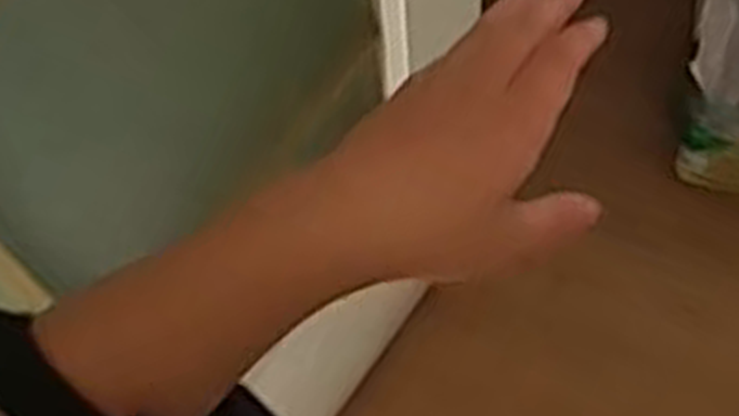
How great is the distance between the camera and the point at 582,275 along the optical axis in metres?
1.614

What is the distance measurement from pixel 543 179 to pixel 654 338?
0.252 metres

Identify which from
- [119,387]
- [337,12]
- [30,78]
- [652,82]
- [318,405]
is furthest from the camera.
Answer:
[652,82]

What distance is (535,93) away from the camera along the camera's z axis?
0.492 metres

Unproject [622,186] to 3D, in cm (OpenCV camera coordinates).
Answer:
(32.6, -2.7, 161.7)

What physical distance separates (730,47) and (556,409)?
0.504 meters

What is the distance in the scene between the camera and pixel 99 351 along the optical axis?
1.475 ft

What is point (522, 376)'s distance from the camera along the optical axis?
159.5cm

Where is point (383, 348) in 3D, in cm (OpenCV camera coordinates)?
(1.7, 16.9, 154.2)

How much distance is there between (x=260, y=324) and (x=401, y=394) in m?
1.122

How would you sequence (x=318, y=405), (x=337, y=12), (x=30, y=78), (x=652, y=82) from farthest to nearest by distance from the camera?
(x=652, y=82) > (x=318, y=405) > (x=337, y=12) > (x=30, y=78)

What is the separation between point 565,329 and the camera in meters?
1.607

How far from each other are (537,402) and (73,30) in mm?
974

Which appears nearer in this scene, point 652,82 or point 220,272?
point 220,272

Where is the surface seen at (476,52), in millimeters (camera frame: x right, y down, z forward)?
(43, -62, 506)

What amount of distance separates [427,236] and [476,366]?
44.72 inches

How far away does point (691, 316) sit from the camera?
1.606 m

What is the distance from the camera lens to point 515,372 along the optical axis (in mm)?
1596

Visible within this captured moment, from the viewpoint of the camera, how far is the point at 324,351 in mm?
1321

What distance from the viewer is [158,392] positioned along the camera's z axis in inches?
17.83

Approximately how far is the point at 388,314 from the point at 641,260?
1.165ft

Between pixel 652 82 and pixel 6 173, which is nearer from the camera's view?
pixel 6 173

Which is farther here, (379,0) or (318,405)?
(318,405)
